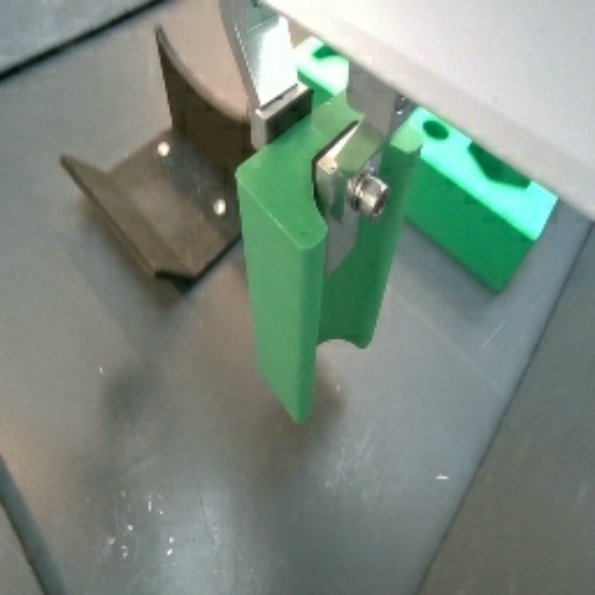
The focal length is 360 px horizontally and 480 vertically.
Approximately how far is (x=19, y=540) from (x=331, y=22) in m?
0.237

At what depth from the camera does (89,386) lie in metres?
0.234

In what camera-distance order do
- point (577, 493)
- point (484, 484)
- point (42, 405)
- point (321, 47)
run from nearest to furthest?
point (577, 493) → point (484, 484) → point (42, 405) → point (321, 47)

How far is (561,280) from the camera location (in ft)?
0.954

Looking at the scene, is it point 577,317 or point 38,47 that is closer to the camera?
point 577,317

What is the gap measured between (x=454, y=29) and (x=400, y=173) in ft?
0.251

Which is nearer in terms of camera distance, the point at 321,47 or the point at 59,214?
the point at 59,214

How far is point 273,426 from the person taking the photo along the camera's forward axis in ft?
0.753

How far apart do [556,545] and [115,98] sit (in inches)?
16.94

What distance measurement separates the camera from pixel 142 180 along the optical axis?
1.004 feet

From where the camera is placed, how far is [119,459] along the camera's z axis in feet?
0.710

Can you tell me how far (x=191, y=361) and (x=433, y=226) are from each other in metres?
0.204

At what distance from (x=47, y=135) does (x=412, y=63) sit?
375 mm

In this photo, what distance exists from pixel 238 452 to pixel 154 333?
0.088m

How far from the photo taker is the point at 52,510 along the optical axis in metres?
0.203

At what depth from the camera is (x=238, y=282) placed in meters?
0.275

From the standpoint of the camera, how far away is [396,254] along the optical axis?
294 mm

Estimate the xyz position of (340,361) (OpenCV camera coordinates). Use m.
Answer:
(0.034, 0.033, 0.251)

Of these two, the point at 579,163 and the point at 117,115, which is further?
the point at 117,115

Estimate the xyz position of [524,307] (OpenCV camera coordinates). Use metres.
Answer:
(0.180, 0.006, 0.277)

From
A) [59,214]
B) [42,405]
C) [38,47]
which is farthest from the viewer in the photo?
[38,47]

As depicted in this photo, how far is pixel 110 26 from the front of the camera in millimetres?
420

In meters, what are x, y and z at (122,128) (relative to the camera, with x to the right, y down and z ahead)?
(-0.161, -0.121, 0.344)
